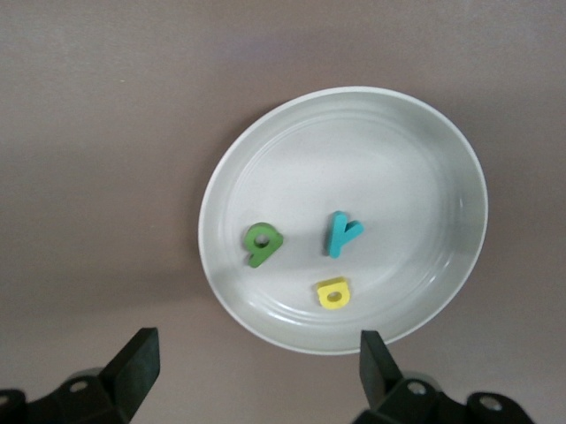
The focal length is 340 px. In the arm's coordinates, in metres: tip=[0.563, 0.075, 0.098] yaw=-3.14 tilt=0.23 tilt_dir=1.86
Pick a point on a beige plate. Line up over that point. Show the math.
Beige plate: pixel (416, 158)
Where the gripper would land: (260, 255)
Error right in the image ~ 0.108 m
Error up in the image ~ 0.069 m
Image right, in the arm's axes = (cos(yaw), sin(yaw)) = (cos(-3.14), sin(-3.14)) = (-1.000, -0.002)
Image up, in the arm's axes = (-sin(yaw), cos(yaw)) = (0.002, -1.000)
Move = error right * image right + error up * image up = 0.108 * (-1.000, -0.002) + 0.069 * (0.002, -1.000) = (-0.108, -0.069) m
New position = tip + move = (0.563, 0.075) + (-0.108, -0.069) = (0.455, 0.006) m
Distance to move = sqrt((-0.108)**2 + (-0.069)**2) = 0.128 m
Lined up before the move (within 0.02 m)? 0.128 >= 0.02, so no
